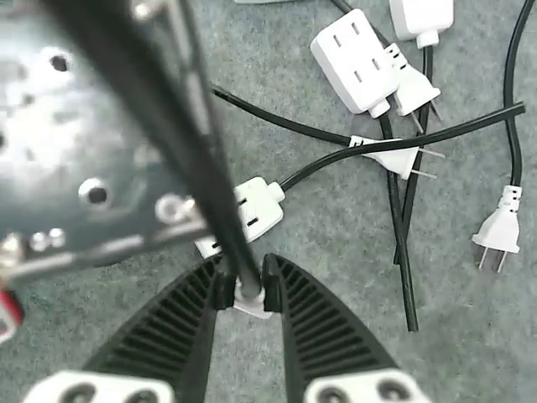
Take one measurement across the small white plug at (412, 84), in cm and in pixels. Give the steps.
True size: about 2.0 cm
Endpoints: (396, 100), (423, 74)
Size in pixels = sqrt((423 - 396)^2 + (100 - 74)^2) = 37 px
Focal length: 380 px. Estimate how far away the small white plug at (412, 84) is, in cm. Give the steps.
Depth = focal length * true size / size in pixels = 380 * 2.0 / 37 = 20.5 cm
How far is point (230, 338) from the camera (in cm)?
22.4
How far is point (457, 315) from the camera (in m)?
0.235
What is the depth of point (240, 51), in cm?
22.0
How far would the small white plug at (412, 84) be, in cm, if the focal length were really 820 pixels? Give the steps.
Depth = focal length * true size / size in pixels = 820 * 2.0 / 37 = 44.3 cm
